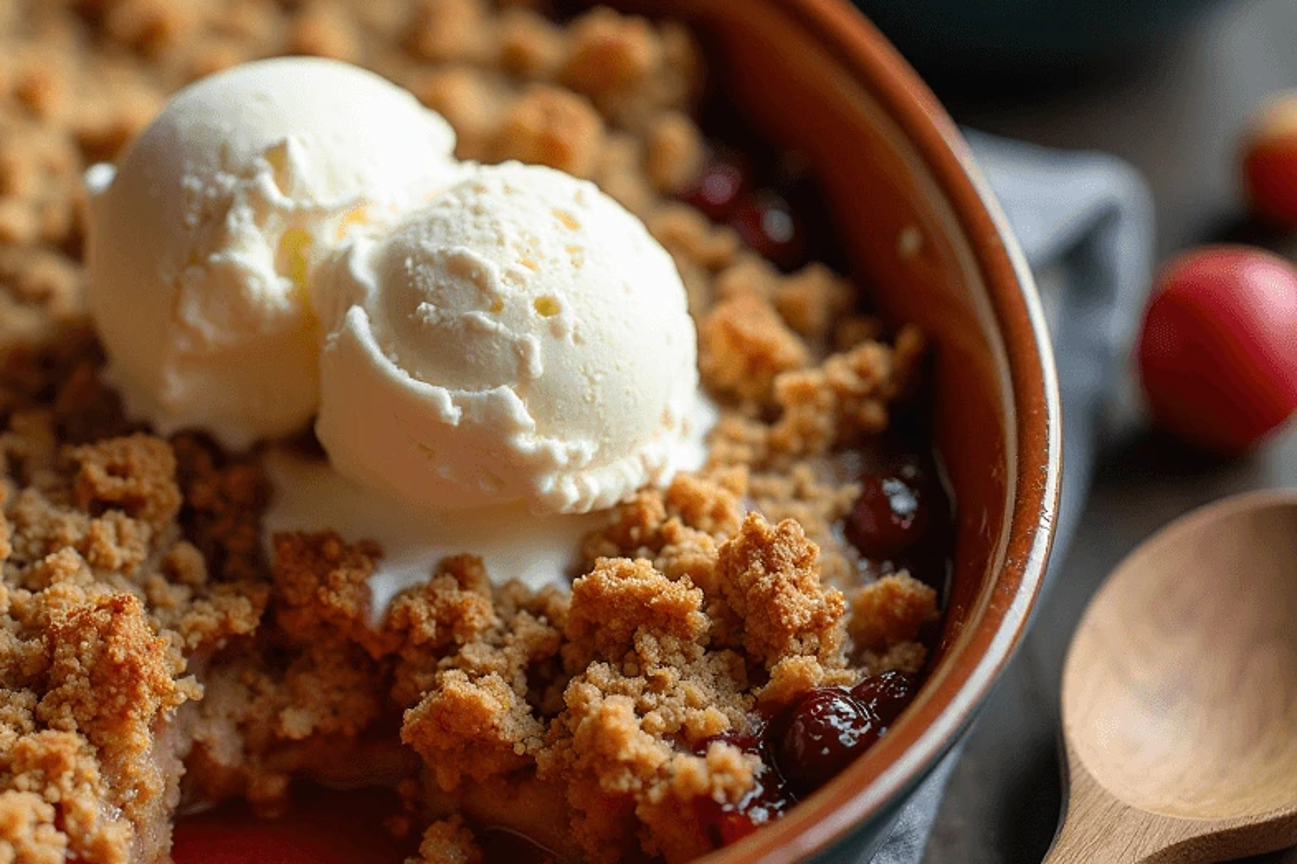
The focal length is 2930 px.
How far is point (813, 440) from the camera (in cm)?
42.5
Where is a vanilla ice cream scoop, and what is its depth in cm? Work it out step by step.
Pixel: (247, 237)
Edges: (131, 410), (356, 68)
Span in the image = sqrt((356 - 131)^2 + (410 - 68)^2) = 409 px
True span: about 5.8 cm
Depth = focal length * true span / span in the image = 2930 * 5.8 / 409 = 41.6 cm
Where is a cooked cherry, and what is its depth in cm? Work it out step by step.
Pixel: (821, 735)
Edges: (782, 773), (861, 701)
Span in the image = sqrt((861 - 782)^2 + (773 - 701)^2) = 107 px
True span: about 1.4 cm
Depth = focal length * true span / span in the image = 2930 * 1.4 / 107 = 38.3 cm
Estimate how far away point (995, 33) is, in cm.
51.7
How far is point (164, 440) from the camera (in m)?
0.420
